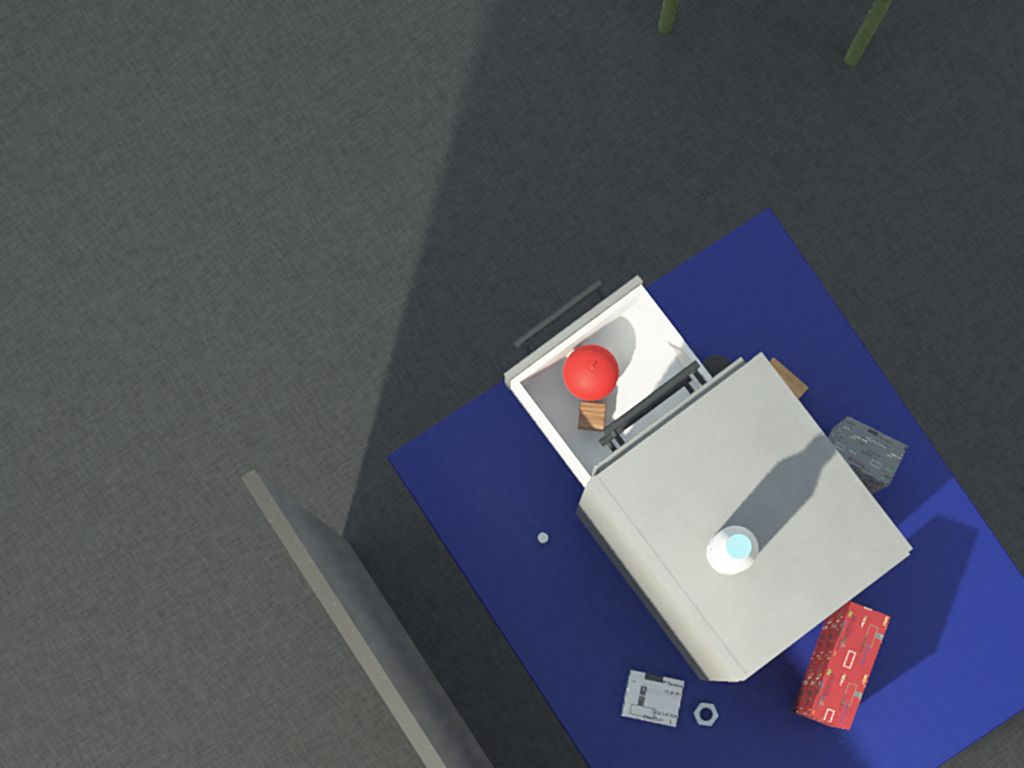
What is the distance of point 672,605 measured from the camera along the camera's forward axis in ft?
9.181

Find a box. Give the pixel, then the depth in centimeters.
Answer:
(867, 452), 310.8 centimeters

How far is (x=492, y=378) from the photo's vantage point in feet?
13.838

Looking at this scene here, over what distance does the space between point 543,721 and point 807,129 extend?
1.285 meters

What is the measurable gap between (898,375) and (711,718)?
1.234 m

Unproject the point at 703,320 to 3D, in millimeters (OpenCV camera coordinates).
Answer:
(295, -98, 3294)

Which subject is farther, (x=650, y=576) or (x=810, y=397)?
(x=810, y=397)

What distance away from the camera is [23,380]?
13.842ft

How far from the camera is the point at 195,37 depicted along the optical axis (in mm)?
4311

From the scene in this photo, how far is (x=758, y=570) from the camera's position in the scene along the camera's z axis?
2700mm

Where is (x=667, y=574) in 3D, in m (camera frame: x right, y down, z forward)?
(0.196, 0.240, 2.699)

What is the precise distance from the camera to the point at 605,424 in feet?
10.243

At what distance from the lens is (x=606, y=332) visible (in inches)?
123.63

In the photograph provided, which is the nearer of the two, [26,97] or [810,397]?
[810,397]

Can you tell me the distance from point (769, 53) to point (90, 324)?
145.9cm

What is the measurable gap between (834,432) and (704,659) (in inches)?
18.71

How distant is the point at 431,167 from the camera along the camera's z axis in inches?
168.30

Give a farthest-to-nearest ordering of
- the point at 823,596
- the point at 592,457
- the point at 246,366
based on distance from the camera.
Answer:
1. the point at 246,366
2. the point at 592,457
3. the point at 823,596
